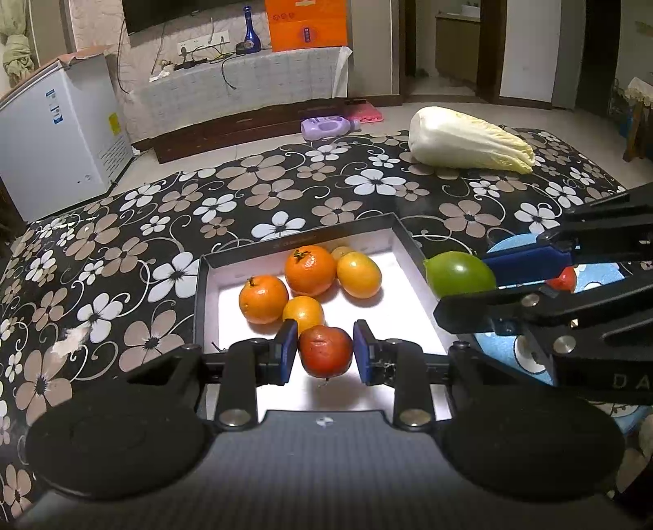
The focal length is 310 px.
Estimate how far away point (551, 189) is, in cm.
36.5
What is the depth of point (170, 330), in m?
0.242
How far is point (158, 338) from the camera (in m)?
0.235
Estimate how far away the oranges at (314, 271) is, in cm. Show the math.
True span ≈ 4.1 cm
Endpoints: (284, 270), (336, 272)
Span in pixels = sqrt((336 - 284)^2 + (272 - 270)^2) = 52 px
Distance from the camera = focal length * true span / span in pixels = 310 * 4.1 / 52 = 24.4 cm
